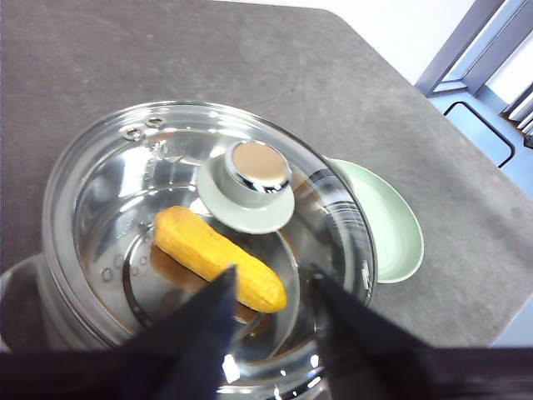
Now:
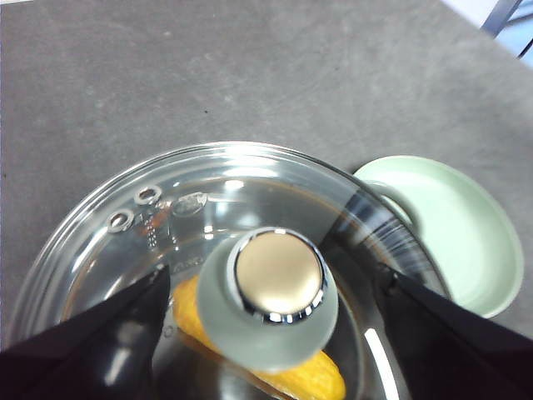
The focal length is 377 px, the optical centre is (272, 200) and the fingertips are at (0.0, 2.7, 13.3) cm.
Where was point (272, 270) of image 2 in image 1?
[255, 162]
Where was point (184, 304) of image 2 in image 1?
[166, 222]
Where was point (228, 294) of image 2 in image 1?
[226, 172]
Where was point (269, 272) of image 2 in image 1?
[253, 163]
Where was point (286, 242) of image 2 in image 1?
[265, 150]
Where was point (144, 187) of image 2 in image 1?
[150, 119]
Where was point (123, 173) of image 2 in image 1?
[132, 108]
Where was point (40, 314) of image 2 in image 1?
[66, 183]
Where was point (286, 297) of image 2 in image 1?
[263, 178]
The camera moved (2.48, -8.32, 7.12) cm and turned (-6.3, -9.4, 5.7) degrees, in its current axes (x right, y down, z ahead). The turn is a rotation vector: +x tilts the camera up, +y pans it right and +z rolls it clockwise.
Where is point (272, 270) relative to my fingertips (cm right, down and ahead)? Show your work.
Same point in image 1: (255, 162)
Lens distortion: small
With the camera's turn undone = (255, 162) rotated by (6.3, 9.4, -5.7) degrees = (311, 118)
Disparity in y = 118 - 270 = -152 px
Pixels from centre = 118 - 200 = -82 px
Depth = (focal length * move down - pixels from centre * move ahead) / disparity = (377 * (-8.32) - (-82) * 7.12) / (-152) = (-3136.64 - (-583.84)) / (-152) = -2552.8 / (-152) = 16.8 cm
Right of the camera = (x - centre x) * depth / focal length = (272 - 272) * 16.8 / 377 = 0.0 cm
Down from the camera = (y - centre y) * depth / focal length = (270 - 200) * 16.8 / 377 = 3.1 cm
Offset = (right, down, depth) - fingertips = (0.0, 3.1, 16.8) - (0.0, 2.7, 13.3) = (0.0, 0.4, 3.5) cm
Between the fingers? no
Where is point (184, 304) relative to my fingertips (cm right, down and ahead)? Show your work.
Same point in image 1: (166, 222)
Lens distortion: small
With the camera's turn undone = (166, 222) rotated by (6.3, 9.4, -5.7) degrees = (231, 188)
Disparity in y = 188 - 304 = -116 px
Pixels from centre = 188 - 200 = -12 px
Depth = (focal length * move down - pixels from centre * move ahead) / disparity = (377 * (-8.32) - (-12) * 7.12) / (-116) = (-3136.64 - (-85.44)) / (-116) = -3051.2 / (-116) = 26.3 cm
Right of the camera = (x - centre x) * depth / focal length = (184 - 272) * 26.3 / 377 = -6.1 cm
Down from the camera = (y - centre y) * depth / focal length = (304 - 200) * 26.3 / 377 = 7.3 cm
Offset = (right, down, depth) - fingertips = (-6.1, 7.3, 26.3) - (0.0, 2.7, 13.3) = (-6.1, 4.6, 13.0) cm
Between the fingers? no
